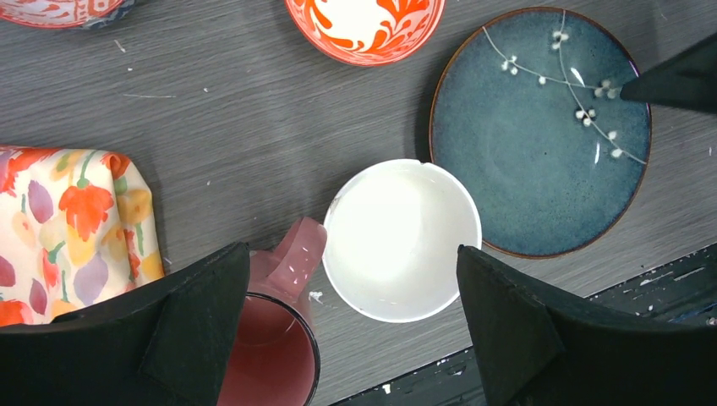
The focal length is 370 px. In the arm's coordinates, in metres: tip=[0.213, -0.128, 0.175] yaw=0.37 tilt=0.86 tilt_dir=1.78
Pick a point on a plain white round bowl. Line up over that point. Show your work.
Plain white round bowl: pixel (402, 219)
Spot straight below the gripper: (327, 227)
Offset right in the image ≈ 0.064 m
Offset up in the image ≈ 0.002 m
Image right, in the arm's axes = (cos(yaw), sin(yaw)) = (cos(0.37), sin(0.37)) = (0.932, 0.362)
Image up, in the arm's axes = (-sin(yaw), cos(yaw)) = (-0.362, 0.932)
Move = offset right * image right + offset up * image up = 0.064 * (0.932, 0.362) + 0.002 * (-0.362, 0.932) = (0.059, 0.025) m
Goal = tip + move = (0.213, -0.128) + (0.059, 0.025) = (0.272, -0.103) m
Distance to move = sqrt(0.059^2 + 0.025^2) = 0.064 m
Lined up already (within 0.02 m)? 0.064 >= 0.02, so no
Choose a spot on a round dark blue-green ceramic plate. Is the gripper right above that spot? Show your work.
Round dark blue-green ceramic plate: pixel (541, 139)
Spot straight below the gripper: (327, 227)
Offset right in the image ≈ 0.204 m
Offset up in the image ≈ 0.074 m
Image right, in the arm's axes = (cos(yaw), sin(yaw)) = (cos(0.37), sin(0.37)) = (0.932, 0.362)
Image up, in the arm's axes = (-sin(yaw), cos(yaw)) = (-0.362, 0.932)
Move = offset right * image right + offset up * image up = 0.204 * (0.932, 0.362) + 0.074 * (-0.362, 0.932) = (0.163, 0.143) m
Goal = tip + move = (0.213, -0.128) + (0.163, 0.143) = (0.376, 0.015) m
Distance to move = sqrt(0.163^2 + 0.143^2) = 0.217 m
Lined up (within 0.02 m)? 0.217 >= 0.02, so no
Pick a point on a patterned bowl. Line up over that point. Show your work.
Patterned bowl: pixel (367, 31)
Spot straight below the gripper: (327, 227)
Offset right in the image ≈ 0.035 m
Offset up in the image ≈ 0.151 m
Image right, in the arm's axes = (cos(yaw), sin(yaw)) = (cos(0.37), sin(0.37)) = (0.932, 0.362)
Image up, in the arm's axes = (-sin(yaw), cos(yaw)) = (-0.362, 0.932)
Move = offset right * image right + offset up * image up = 0.035 * (0.932, 0.362) + 0.151 * (-0.362, 0.932) = (-0.022, 0.153) m
Goal = tip + move = (0.213, -0.128) + (-0.022, 0.153) = (0.191, 0.025) m
Distance to move = sqrt((-0.022)^2 + 0.153^2) = 0.155 m
Lined up already (within 0.02 m)? 0.155 >= 0.02, so no
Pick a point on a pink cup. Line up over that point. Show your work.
Pink cup: pixel (272, 370)
Spot straight below the gripper: (327, 227)
Offset right in the image ≈ -0.038 m
Offset up in the image ≈ -0.100 m
Image right, in the arm's axes = (cos(yaw), sin(yaw)) = (cos(0.37), sin(0.37)) = (0.932, 0.362)
Image up, in the arm's axes = (-sin(yaw), cos(yaw)) = (-0.362, 0.932)
Move = offset right * image right + offset up * image up = -0.038 * (0.932, 0.362) + (-0.100) * (-0.362, 0.932) = (0.001, -0.107) m
Goal = tip + move = (0.213, -0.128) + (0.001, -0.107) = (0.214, -0.235) m
Distance to move = sqrt(0.001^2 + (-0.107)^2) = 0.107 m
Lined up already (within 0.02 m)? 0.107 >= 0.02, so no
